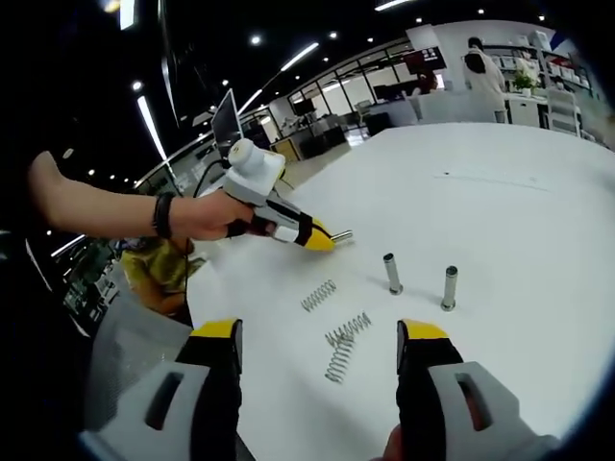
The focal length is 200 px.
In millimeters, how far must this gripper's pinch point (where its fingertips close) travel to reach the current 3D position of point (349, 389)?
98

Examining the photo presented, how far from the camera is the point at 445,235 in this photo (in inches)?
10.10

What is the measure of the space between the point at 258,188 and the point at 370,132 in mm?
4686

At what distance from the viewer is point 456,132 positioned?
58.9 cm

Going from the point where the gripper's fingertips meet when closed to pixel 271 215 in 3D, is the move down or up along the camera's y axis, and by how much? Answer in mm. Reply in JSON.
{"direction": "up", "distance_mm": 87}

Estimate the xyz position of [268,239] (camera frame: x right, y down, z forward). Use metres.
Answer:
(-0.115, 0.012, 0.484)

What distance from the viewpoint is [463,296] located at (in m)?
0.175

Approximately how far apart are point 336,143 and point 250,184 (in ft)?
17.097

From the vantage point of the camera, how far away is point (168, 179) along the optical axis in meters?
4.551

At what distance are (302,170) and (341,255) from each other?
13.121 ft

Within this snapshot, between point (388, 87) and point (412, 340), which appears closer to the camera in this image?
point (412, 340)

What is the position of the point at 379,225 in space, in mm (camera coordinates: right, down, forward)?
(111, -17, 348)

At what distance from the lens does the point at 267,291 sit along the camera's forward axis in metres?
0.329

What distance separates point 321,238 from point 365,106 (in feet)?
18.913

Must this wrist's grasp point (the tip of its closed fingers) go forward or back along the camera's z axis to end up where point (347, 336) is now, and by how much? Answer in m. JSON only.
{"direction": "forward", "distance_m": 0.079}

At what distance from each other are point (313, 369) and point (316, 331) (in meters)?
0.050

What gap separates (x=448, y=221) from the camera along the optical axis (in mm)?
274

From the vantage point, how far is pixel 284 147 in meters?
4.867

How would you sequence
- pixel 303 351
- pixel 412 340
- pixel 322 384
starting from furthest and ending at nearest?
pixel 303 351 > pixel 322 384 > pixel 412 340

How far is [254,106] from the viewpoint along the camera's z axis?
5026mm

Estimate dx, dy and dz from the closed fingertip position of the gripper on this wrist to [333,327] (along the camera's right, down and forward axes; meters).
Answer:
(0.017, 0.049, 0.098)

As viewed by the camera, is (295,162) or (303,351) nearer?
(303,351)

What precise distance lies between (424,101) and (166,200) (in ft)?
4.013

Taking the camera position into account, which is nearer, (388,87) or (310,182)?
(310,182)

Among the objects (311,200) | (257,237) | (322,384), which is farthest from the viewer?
(311,200)

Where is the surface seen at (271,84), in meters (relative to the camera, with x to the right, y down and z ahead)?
(-1.346, -4.504, 4.818)

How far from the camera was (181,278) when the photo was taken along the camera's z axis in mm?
854
